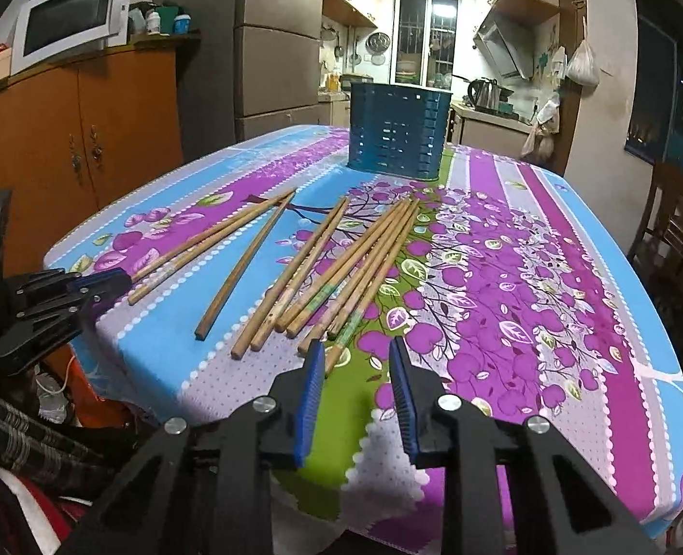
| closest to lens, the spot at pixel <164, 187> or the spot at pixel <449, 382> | the spot at pixel <449, 382> |
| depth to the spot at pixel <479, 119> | 1401 millimetres |
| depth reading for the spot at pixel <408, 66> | 2867 millimetres |
